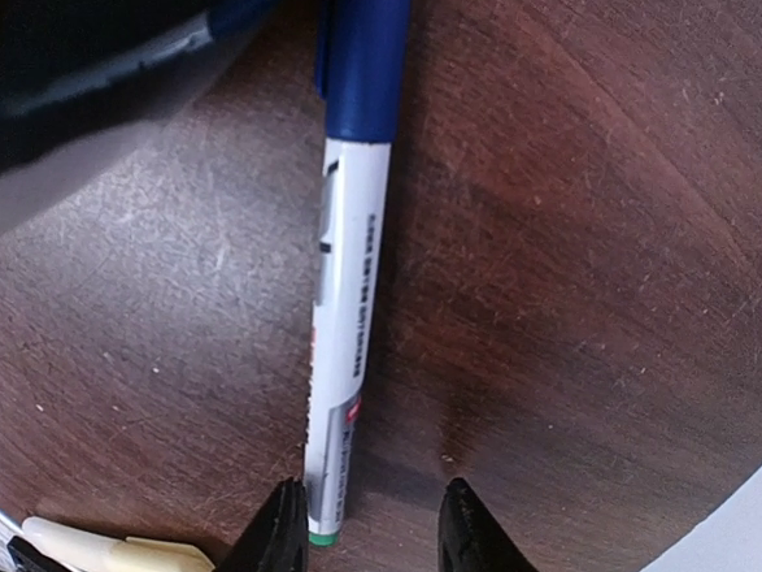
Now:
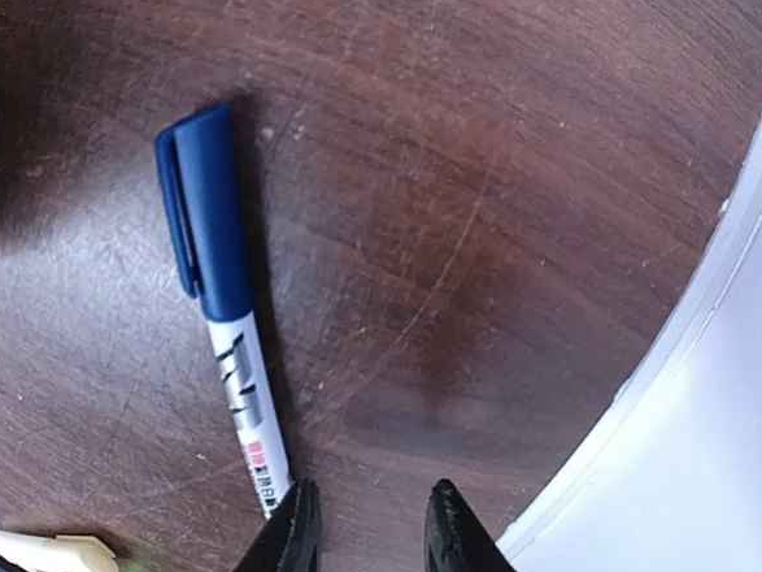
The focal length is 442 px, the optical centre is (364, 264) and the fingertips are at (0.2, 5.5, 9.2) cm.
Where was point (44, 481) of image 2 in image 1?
[143, 477]
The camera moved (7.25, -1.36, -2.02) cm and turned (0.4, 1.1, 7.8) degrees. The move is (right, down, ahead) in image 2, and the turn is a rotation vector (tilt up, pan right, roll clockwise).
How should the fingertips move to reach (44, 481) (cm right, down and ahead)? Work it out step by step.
Same point in image 1: (143, 477)
Lens distortion: too large to triangulate
Depth by eye ≈ 13.6 cm
Right of the camera ≈ -13.5 cm
Down from the camera ≈ 9.2 cm
Offset = (right, down, depth) - fingertips = (-13.5, 9.2, 13.6) - (0.2, 5.5, 9.2) = (-13.7, 3.7, 4.4) cm
Is that point where the fingertips would close? no
